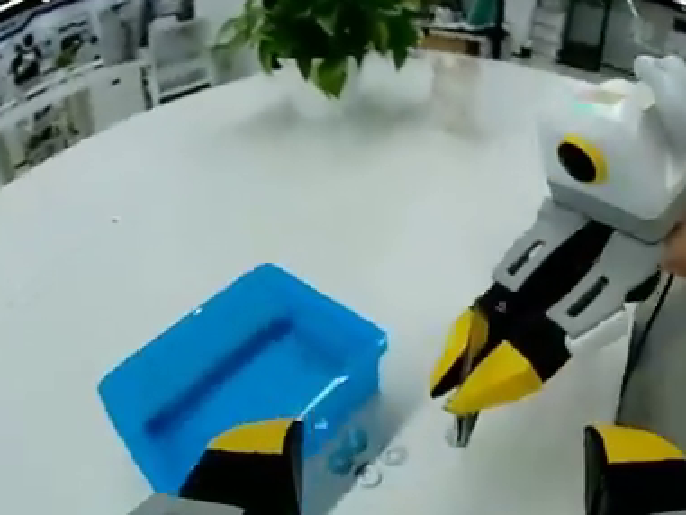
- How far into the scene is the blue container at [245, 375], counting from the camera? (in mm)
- About 269 millimeters
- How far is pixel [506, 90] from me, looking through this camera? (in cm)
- About 95.2 centimeters
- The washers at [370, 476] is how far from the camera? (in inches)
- About 8.1 inches
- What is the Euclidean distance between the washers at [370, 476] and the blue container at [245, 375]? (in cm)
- About 11.6 centimeters
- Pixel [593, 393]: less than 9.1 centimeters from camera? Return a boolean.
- False
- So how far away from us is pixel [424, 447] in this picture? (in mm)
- About 217 millimeters
